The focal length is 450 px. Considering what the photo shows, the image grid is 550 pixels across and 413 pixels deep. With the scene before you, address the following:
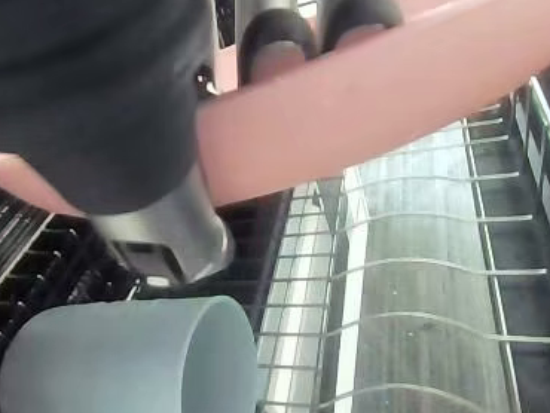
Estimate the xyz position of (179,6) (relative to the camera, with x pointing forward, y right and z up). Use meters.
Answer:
(0.063, -0.014, 0.029)

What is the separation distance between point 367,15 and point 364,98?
19 millimetres

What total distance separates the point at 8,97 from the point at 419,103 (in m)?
0.079

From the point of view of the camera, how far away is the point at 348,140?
0.100m

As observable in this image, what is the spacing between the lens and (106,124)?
2.43 inches

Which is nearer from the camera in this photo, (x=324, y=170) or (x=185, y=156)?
(x=185, y=156)

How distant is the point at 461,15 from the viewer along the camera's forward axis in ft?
0.295

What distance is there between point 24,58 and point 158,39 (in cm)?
1.8

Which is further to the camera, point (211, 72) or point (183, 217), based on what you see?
point (211, 72)

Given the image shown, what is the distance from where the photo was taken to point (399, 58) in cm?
9.0

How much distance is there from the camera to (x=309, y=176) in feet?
0.337

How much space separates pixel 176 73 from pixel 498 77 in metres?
0.076

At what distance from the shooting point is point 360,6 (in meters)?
0.100

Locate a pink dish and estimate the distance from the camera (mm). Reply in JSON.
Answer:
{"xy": [442, 58], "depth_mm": 94}

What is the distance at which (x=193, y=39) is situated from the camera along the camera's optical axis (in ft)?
0.223

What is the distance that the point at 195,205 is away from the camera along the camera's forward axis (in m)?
0.088

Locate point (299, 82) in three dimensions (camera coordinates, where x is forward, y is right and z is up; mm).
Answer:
(87, 5, 24)
